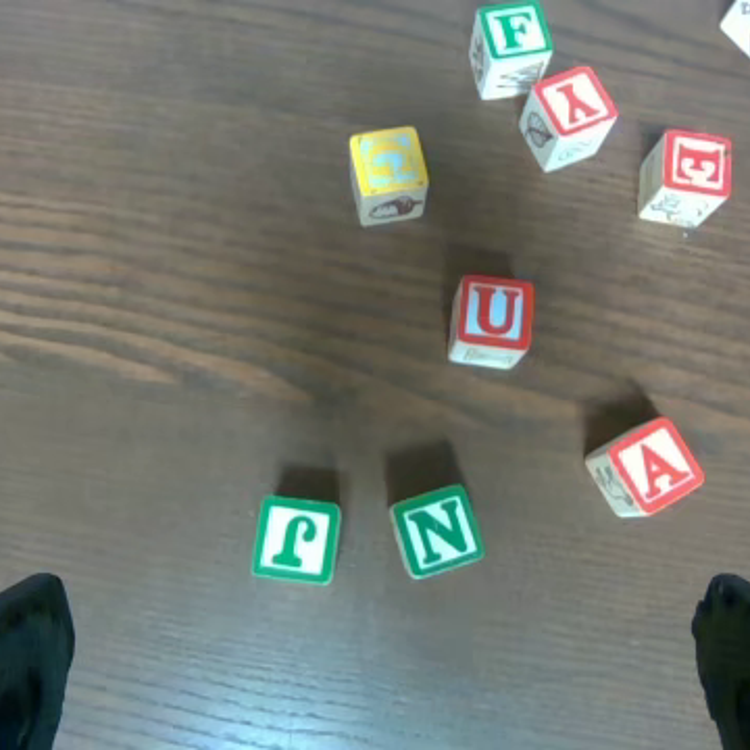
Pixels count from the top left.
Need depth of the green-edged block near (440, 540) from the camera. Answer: About 256mm
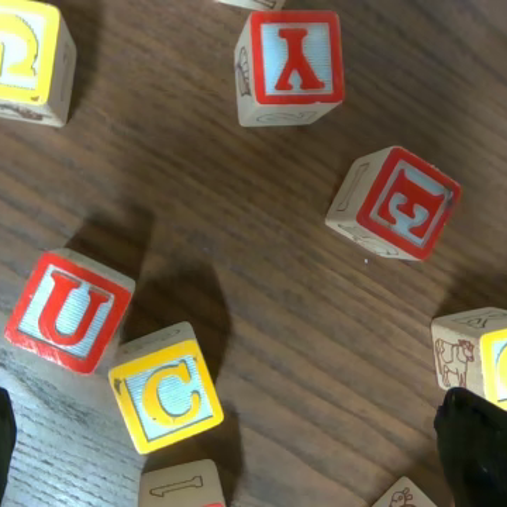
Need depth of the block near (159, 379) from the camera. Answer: About 144mm
